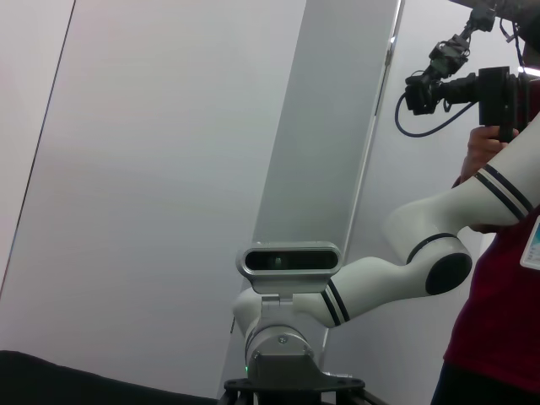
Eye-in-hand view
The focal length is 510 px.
Out of point x=150, y=312 and point x=375, y=205, closest to the camera is point x=150, y=312.
Out of the dark red shirt seen at x=498, y=321 and point x=349, y=13, closest to the camera is the dark red shirt seen at x=498, y=321.
Out of point x=448, y=26 and point x=440, y=286, closest to the camera is point x=440, y=286.
Out of point x=284, y=86 and point x=414, y=343, closest to the camera is point x=284, y=86.
The distance from the dark red shirt seen at x=498, y=321 to point x=375, y=205 is 0.507 meters.
